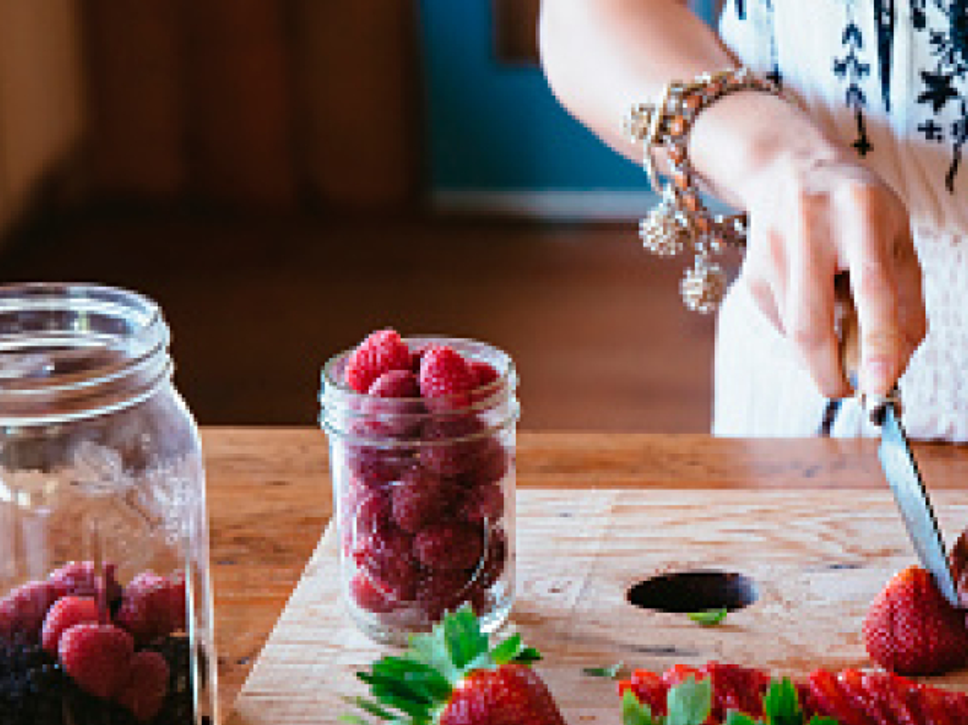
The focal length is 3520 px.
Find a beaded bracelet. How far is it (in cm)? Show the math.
Location: (683, 187)
Edges: (686, 82), (692, 310)
Span in pixels = √((692 − 686)² + (310 − 82)²) = 228 px
Actual span ≈ 10.9 cm
Depth = focal length × actual span ÷ span in pixels = 3520 × 10.9 ÷ 228 = 168.3 cm
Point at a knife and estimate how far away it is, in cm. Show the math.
Location: (897, 460)
Edges: (836, 278), (958, 605)
Span in pixels = √((958 − 836)² + (605 − 278)²) = 349 px
Actual span ≈ 15.5 cm
Depth = focal length × actual span ÷ span in pixels = 3520 × 15.5 ÷ 349 = 156.3 cm
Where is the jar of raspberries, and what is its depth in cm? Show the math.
Location: (421, 480)
Edges: (416, 338), (424, 630)
Span in pixels = √((424 − 416)² + (630 − 338)²) = 292 px
Actual span ≈ 12.7 cm
Depth = focal length × actual span ÷ span in pixels = 3520 × 12.7 ÷ 292 = 153.1 cm
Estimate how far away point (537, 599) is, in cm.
161.4
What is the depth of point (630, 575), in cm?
164.3
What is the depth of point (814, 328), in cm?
154.7
